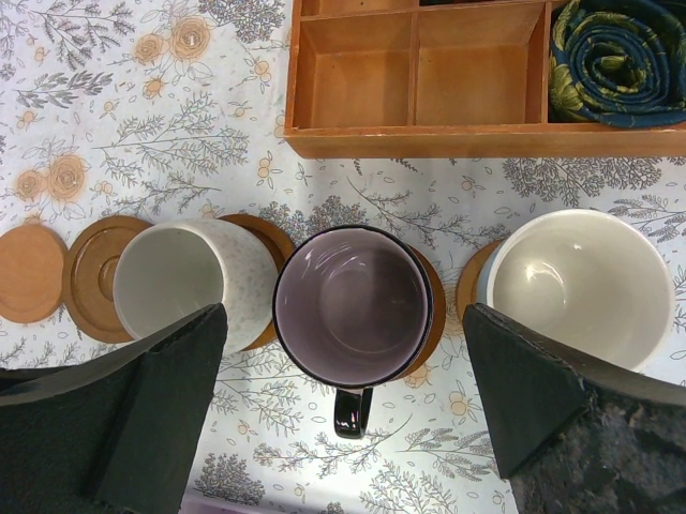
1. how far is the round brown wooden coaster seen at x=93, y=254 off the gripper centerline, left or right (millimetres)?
Left 220mm.
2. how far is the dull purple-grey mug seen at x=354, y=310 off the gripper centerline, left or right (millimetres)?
Right 6mm.
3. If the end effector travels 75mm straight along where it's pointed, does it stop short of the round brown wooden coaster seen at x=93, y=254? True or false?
True.
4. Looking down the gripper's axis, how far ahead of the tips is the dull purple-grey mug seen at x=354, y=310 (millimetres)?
91mm.
